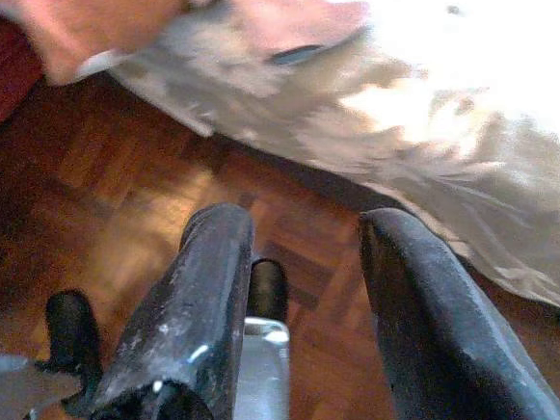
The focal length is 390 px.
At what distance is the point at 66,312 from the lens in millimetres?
628

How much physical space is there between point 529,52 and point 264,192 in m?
0.47

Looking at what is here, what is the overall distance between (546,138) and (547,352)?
588 millimetres

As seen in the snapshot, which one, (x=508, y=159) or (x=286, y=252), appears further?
(x=286, y=252)

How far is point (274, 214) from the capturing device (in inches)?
26.39

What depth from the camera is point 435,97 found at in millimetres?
264

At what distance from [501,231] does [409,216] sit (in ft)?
1.02

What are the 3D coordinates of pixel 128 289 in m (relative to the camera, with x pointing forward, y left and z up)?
(0.660, 0.258, -0.135)

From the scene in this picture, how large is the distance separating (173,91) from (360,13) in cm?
22.6

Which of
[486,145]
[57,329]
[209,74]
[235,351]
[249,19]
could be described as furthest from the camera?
[57,329]

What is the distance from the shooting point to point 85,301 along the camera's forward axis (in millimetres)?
652

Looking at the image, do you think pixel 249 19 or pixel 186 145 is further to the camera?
pixel 186 145

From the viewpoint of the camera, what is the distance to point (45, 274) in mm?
655

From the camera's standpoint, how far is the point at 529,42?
0.825 feet

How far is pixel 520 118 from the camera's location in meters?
0.26

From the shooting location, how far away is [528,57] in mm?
252

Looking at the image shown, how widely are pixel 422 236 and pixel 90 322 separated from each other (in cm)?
68.2

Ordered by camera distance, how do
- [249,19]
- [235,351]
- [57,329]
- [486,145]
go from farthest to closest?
[57,329]
[486,145]
[249,19]
[235,351]

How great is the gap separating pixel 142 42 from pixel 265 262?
1.408 ft

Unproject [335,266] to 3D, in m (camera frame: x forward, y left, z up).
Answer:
(0.673, -0.096, -0.099)

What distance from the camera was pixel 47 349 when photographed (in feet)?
2.14

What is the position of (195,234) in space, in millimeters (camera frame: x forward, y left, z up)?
(77, 17, -5)

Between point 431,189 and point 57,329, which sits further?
point 57,329
